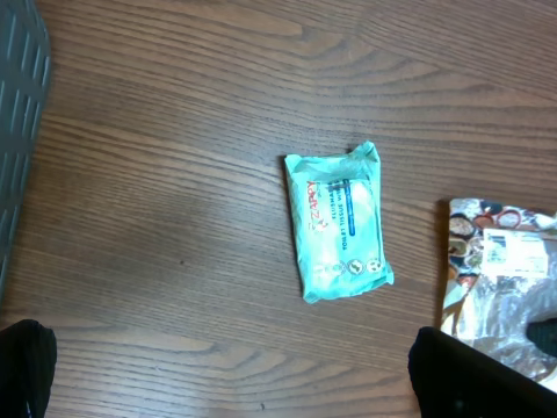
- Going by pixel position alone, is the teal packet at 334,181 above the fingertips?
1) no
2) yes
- 2
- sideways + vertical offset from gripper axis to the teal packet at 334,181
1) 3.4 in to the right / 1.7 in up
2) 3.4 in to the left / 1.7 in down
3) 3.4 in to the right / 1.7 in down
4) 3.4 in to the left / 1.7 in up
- 3
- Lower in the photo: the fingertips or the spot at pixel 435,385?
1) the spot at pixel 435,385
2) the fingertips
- 1
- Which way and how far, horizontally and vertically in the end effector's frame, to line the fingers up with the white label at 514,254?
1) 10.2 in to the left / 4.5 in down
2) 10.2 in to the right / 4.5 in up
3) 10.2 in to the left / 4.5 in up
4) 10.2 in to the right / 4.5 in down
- 4
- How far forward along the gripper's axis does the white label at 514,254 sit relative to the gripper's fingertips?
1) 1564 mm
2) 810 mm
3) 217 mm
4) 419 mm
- 3
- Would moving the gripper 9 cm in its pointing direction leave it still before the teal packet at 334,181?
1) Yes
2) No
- 1
